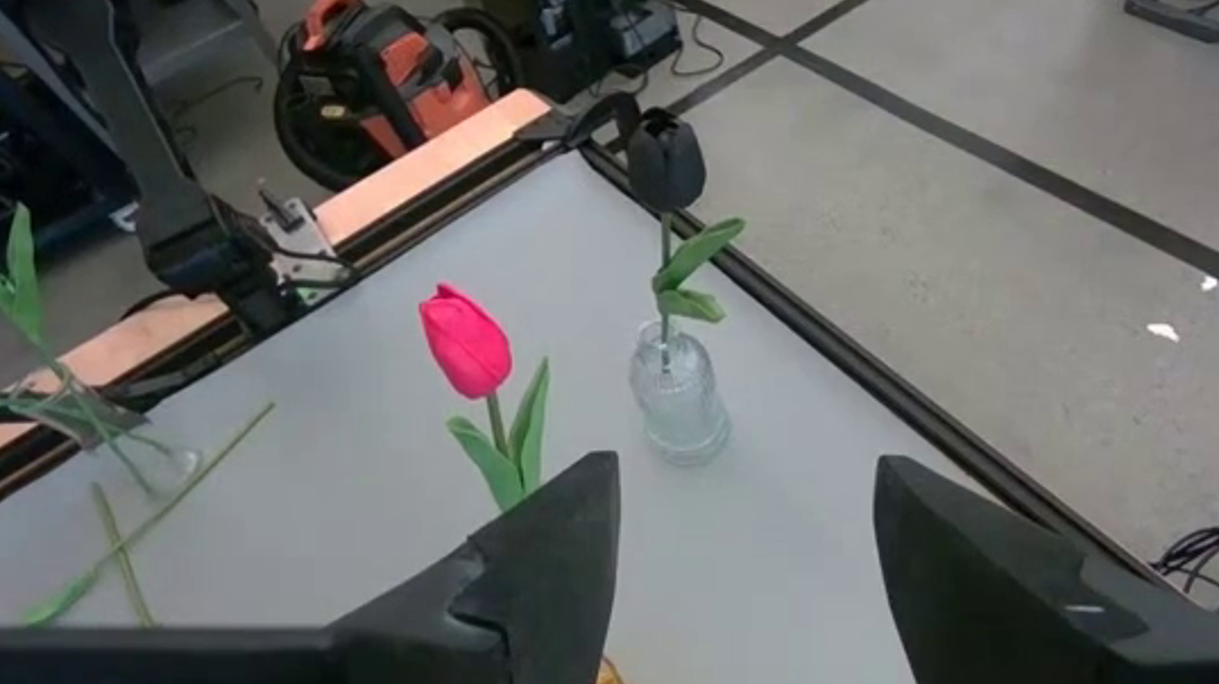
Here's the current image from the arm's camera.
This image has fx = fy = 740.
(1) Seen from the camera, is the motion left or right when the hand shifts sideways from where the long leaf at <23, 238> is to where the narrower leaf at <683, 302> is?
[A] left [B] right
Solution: B
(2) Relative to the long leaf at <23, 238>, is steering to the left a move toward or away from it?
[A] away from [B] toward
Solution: B
